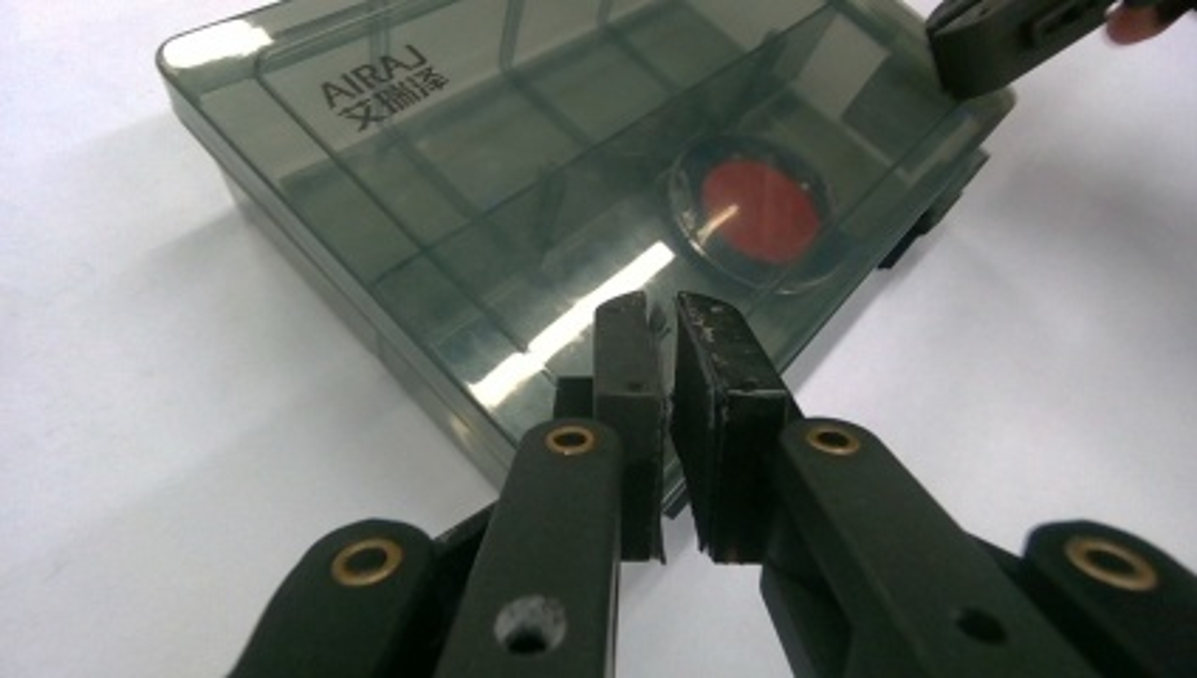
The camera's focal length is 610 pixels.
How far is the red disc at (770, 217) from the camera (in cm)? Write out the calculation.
Real size ≈ 3.9 cm
Edge pixels: (703, 180), (812, 240)
Size in pixels = √((812 - 703)² + (240 - 180)²) = 124 px
Distance = focal length × real size / size in pixels = 610 × 3.9 / 124 = 19.2 cm
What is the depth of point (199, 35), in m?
0.132
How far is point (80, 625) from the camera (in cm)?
11.4
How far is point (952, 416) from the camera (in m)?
0.186
